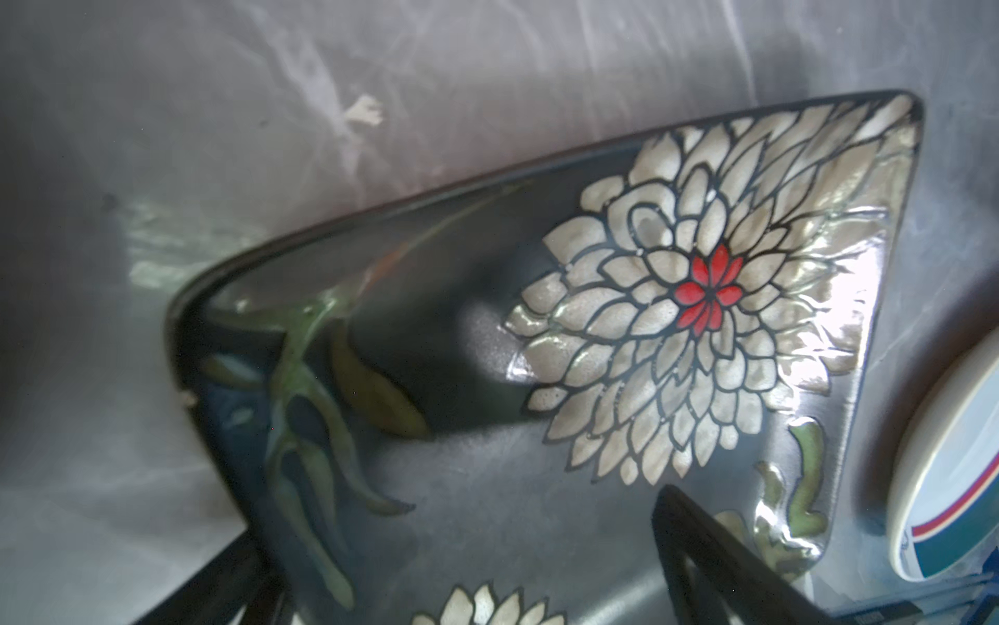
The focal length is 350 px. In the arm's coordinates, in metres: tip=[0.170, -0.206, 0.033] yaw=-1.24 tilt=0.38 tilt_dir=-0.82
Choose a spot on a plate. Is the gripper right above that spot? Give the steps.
Plate: at (459, 370)
Where the gripper would land: (470, 476)
Offset right in the image ≈ -0.002 m
Offset up in the image ≈ 0.034 m
Image right, in the arm's axes = (cos(yaw), sin(yaw)) = (cos(-1.24), sin(-1.24)) = (0.325, -0.946)
Image up, in the arm's axes = (-sin(yaw), cos(yaw)) = (0.946, 0.325)
Move = offset right × image right + offset up × image up = -0.002 × (0.325, -0.946) + 0.034 × (0.946, 0.325) = (0.032, 0.013) m
New position = tip + move = (0.170, -0.206) + (0.032, 0.013) = (0.202, -0.193) m
Length of the move = √(0.032² + 0.013²) = 0.035 m
Lined up (within 0.02 m)? 0.035 ≥ 0.02, so no
